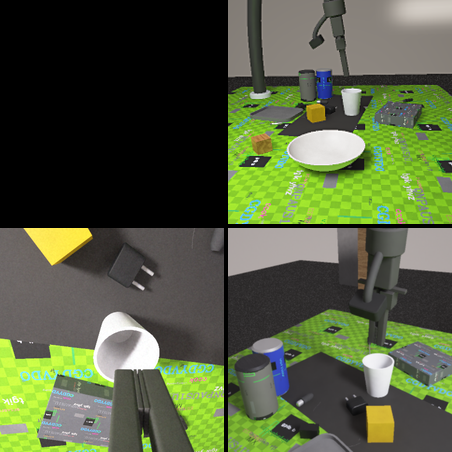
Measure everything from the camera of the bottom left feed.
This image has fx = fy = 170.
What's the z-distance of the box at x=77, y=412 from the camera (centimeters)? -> 26.8 cm from the camera.
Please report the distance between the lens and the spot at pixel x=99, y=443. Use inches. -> Depth: 12.1 in.
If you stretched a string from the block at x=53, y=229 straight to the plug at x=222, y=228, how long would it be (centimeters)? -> approx 17.4 cm
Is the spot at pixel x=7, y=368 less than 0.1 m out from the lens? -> no
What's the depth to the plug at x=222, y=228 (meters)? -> Somewhere near 0.189 m.
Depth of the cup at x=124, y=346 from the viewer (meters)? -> 0.241 m from the camera.
